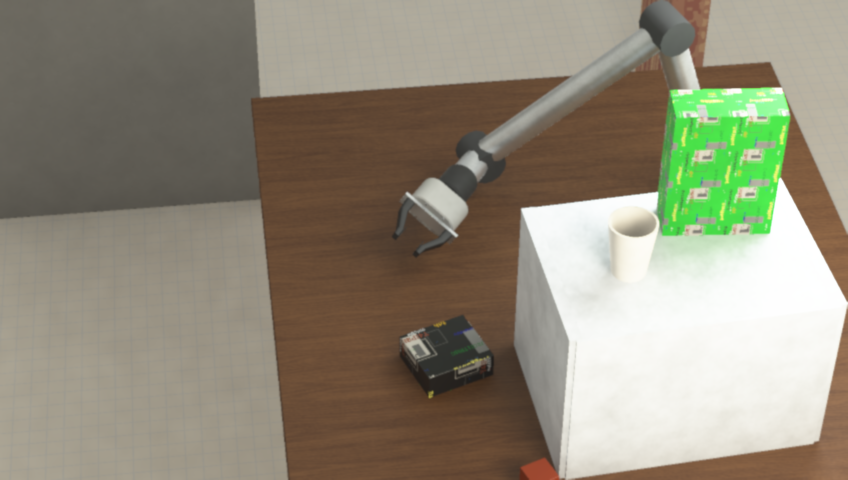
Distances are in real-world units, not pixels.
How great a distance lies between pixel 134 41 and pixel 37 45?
19.1 cm

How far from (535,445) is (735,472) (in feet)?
0.918

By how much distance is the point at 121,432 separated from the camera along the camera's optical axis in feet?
11.883

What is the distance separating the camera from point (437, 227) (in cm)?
293.1

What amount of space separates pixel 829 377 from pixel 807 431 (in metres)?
0.102

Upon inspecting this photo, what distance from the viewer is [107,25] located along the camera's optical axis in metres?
3.796

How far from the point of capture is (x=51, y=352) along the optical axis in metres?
3.783

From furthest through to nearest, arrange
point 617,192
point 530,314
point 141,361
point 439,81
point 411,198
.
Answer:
1. point 439,81
2. point 141,361
3. point 617,192
4. point 411,198
5. point 530,314

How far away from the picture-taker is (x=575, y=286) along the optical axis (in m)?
2.555

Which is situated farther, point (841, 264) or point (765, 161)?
point (841, 264)

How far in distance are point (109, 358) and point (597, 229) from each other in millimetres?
1439

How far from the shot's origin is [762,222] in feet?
8.607

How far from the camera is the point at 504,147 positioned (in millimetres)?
3021

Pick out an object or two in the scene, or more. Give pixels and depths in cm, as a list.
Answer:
- box [721, 161]: 255.0 cm

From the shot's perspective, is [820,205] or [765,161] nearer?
[765,161]

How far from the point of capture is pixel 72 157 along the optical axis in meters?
3.999

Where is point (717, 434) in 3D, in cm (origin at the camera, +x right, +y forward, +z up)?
(40.6, 264.9, -26.9)

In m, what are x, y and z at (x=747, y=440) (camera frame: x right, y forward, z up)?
(0.451, 2.670, -0.279)
